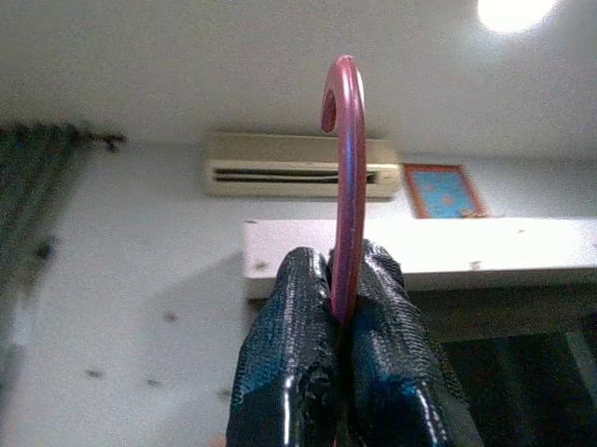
distance point 352,86 and point 367,327
Use inches.
1.7
distance from camera to point 246,362? Use inches.
2.4
Can you tell if point 352,86 is more than 6 in away from the camera?
No.
Let me know the depth of point 338,314. Use inches.
2.6
In this picture, how far from the camera is point 367,327? Use inches.
2.5
Tell me the distance from the viewpoint to point 402,298. Use inches.
2.7
Depth reading at point 320,323? Use inches.
2.5
Are the camera and point 365,311 separated by more than 1 in?
Yes.
